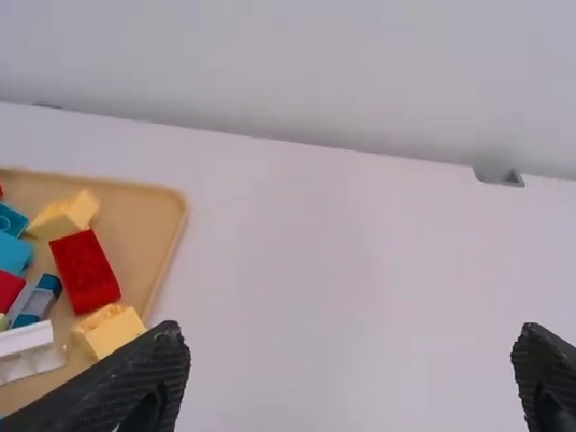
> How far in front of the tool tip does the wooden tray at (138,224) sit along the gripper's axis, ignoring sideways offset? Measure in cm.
26.2 centimeters.
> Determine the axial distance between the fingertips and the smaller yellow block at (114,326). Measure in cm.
13.6 centimeters.
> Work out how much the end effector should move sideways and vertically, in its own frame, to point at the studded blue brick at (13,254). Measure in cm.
25.4 centimeters left, 10.8 centimeters down.
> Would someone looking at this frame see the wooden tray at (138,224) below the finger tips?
No.
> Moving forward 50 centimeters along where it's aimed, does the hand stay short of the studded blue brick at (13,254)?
No.
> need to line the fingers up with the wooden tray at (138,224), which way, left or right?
Left.
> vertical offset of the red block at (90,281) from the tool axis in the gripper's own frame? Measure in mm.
121 millimeters down.
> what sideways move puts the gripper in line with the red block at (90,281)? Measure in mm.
190 millimeters left.
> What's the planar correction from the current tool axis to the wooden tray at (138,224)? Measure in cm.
19.2 centimeters left, 12.2 centimeters down.
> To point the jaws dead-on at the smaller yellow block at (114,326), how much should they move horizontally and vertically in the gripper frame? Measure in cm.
15.2 centimeters left, 12.5 centimeters down.
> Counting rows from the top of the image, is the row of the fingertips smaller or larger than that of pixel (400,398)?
Smaller.
